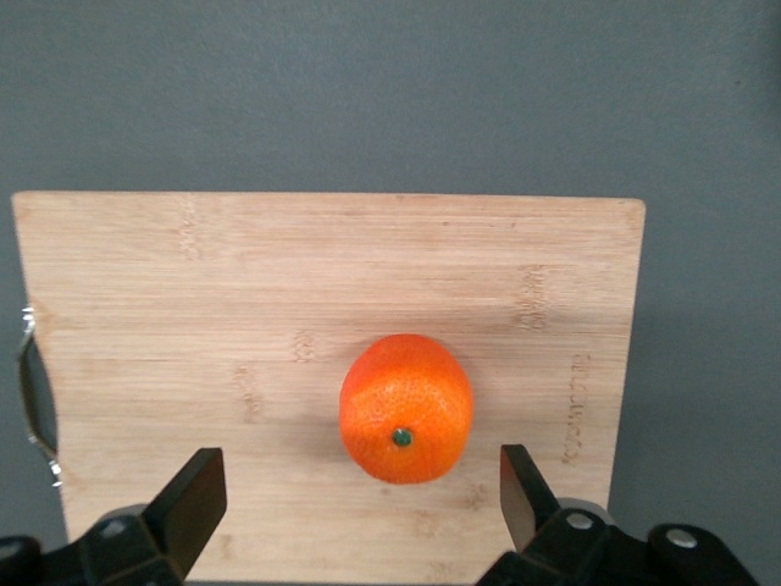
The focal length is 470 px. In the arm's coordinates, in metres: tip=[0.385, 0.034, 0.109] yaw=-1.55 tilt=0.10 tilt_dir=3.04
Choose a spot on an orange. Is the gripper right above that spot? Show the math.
Orange: pixel (405, 399)
Spot straight below the gripper: (371, 421)
Gap right in the picture ~ 0.014 m
Gap up in the picture ~ 0.010 m
Picture right, in the arm's axes = (cos(yaw), sin(yaw)) = (cos(-1.55), sin(-1.55)) = (0.021, -1.000)
Picture up, in the arm's axes = (-sin(yaw), cos(yaw)) = (1.000, 0.021)
Move = gap right * picture right + gap up * picture up = 0.014 * (0.021, -1.000) + 0.010 * (1.000, 0.021) = (0.010, -0.014) m
New position = tip + move = (0.385, 0.034) + (0.010, -0.014) = (0.395, 0.020) m
Distance to move = sqrt(0.010**2 + (-0.014)**2) = 0.017 m
Lined up (within 0.02 m)? 0.017 < 0.02, so yes
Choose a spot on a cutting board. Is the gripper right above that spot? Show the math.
Cutting board: pixel (204, 318)
Spot straight below the gripper: (371, 421)
Gap right in the picture ~ -0.095 m
Gap up in the picture ~ 0.035 m
Picture right, in the arm's axes = (cos(yaw), sin(yaw)) = (cos(-1.55), sin(-1.55)) = (0.021, -1.000)
Picture up, in the arm's axes = (-sin(yaw), cos(yaw)) = (1.000, 0.021)
Move = gap right * picture right + gap up * picture up = -0.095 * (0.021, -1.000) + 0.035 * (1.000, 0.021) = (0.033, 0.096) m
New position = tip + move = (0.385, 0.034) + (0.033, 0.096) = (0.418, 0.130) m
Distance to move = sqrt(0.033**2 + 0.096**2) = 0.102 m
Lined up (within 0.02 m)? 0.102 >= 0.02, so no
